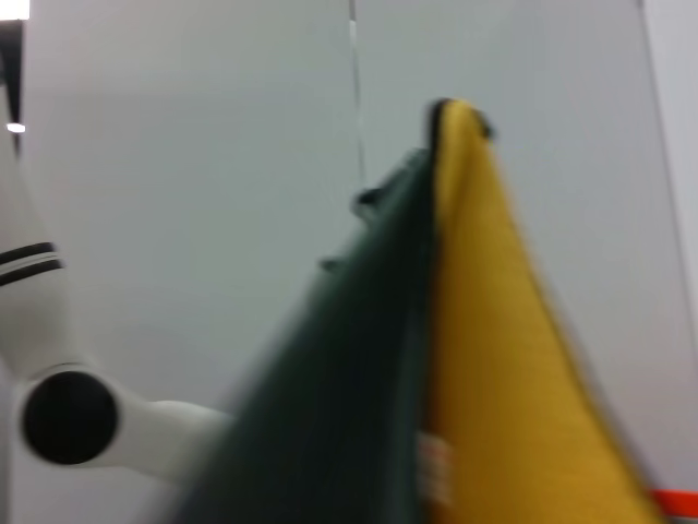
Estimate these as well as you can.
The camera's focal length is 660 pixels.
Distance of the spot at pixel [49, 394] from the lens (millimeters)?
Depth: 435 millimeters.
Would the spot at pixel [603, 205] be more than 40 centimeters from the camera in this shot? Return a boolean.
true
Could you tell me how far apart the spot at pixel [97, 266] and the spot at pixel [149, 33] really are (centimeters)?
Somewhere around 29.0 centimeters.
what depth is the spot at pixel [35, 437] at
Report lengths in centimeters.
42.8 centimeters or so.
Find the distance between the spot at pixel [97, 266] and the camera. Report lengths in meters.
Its depth is about 0.749 meters.
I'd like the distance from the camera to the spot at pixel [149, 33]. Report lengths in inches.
It's about 31.7 inches away.
